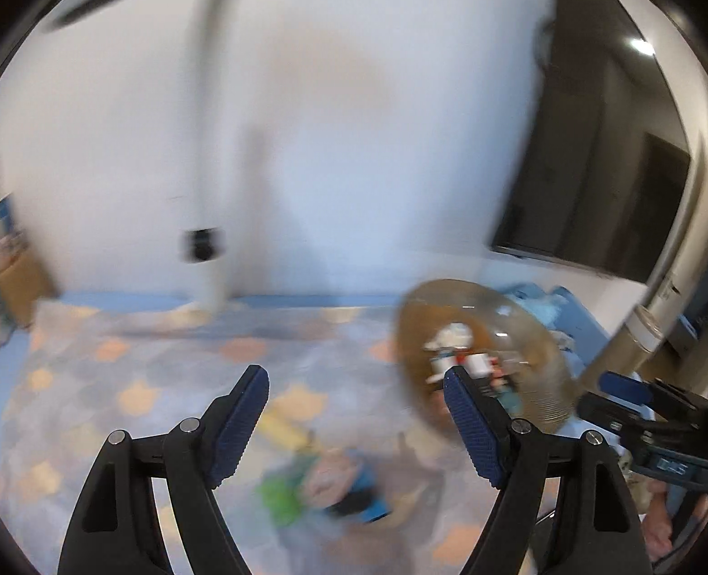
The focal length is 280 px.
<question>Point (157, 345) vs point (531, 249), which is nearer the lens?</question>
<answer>point (157, 345)</answer>
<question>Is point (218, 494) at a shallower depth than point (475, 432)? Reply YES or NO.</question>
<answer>NO</answer>
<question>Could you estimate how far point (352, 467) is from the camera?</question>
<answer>~20.3 cm</answer>
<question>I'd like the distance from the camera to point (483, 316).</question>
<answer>~40.3 cm</answer>
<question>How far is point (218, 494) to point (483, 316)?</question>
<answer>~42.0 cm</answer>
